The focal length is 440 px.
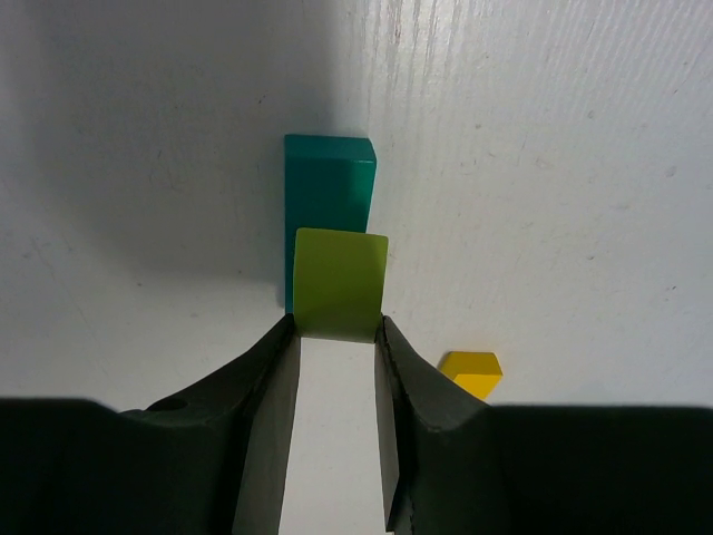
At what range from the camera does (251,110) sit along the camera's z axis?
11.8cm

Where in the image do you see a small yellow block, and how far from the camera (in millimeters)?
[471, 373], 203 millimeters

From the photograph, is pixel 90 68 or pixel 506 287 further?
pixel 506 287

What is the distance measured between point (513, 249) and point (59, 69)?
15.1 cm

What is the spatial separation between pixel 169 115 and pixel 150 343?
0.336 ft

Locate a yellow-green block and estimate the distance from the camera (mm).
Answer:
(341, 279), 120 mm

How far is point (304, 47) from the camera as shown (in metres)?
0.108

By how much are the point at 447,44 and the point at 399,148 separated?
31mm

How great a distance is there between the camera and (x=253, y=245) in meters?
0.150

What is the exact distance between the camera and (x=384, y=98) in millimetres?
120

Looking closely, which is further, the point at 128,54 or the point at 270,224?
the point at 270,224

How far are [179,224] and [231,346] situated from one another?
66 mm

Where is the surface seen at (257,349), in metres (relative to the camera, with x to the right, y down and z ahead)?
(-0.024, 0.018, 0.107)

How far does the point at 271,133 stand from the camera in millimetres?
123

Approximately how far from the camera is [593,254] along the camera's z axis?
0.567ft

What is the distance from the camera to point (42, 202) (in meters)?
0.129

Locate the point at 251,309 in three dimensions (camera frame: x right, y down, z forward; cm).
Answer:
(-4.2, 1.4, 17.2)

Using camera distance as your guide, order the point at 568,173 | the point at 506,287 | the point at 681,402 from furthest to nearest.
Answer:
1. the point at 681,402
2. the point at 506,287
3. the point at 568,173

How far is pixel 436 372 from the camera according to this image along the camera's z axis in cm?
9.3
